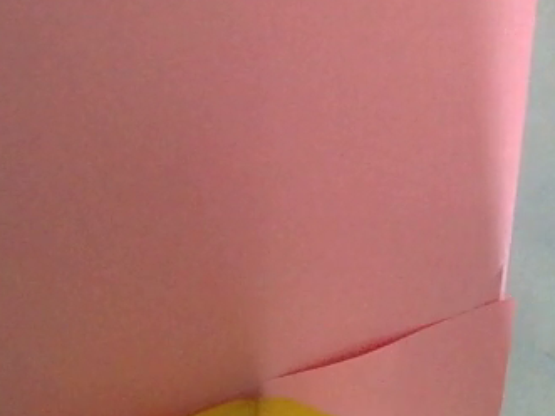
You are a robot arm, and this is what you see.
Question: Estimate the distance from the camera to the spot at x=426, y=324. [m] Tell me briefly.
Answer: Close to 0.111 m.

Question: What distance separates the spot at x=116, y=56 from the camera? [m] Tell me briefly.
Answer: About 0.068 m from the camera.

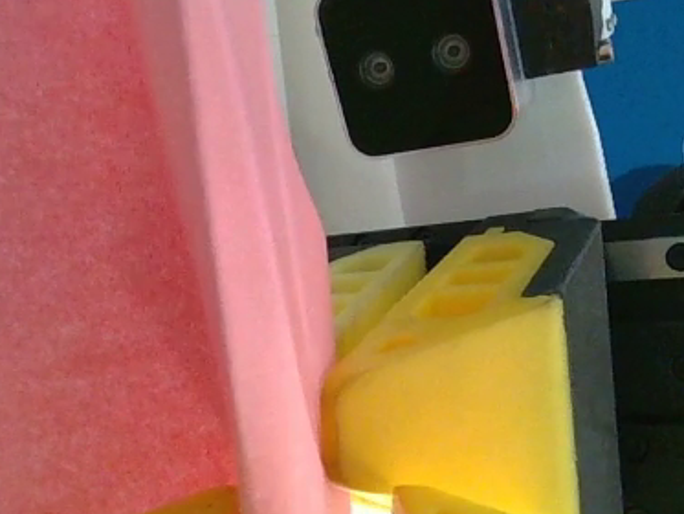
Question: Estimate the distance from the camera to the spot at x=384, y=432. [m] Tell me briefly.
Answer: Close to 0.095 m.

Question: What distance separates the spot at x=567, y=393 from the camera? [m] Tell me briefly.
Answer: About 0.104 m from the camera.

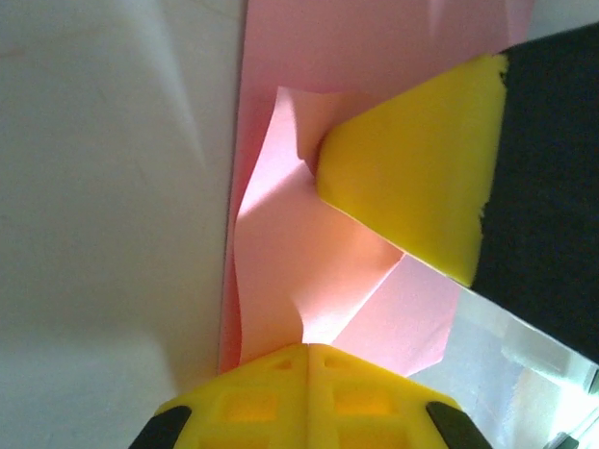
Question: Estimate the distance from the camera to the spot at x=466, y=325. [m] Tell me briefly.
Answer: Close to 0.158 m.

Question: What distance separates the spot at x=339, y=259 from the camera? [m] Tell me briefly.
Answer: About 0.097 m from the camera.

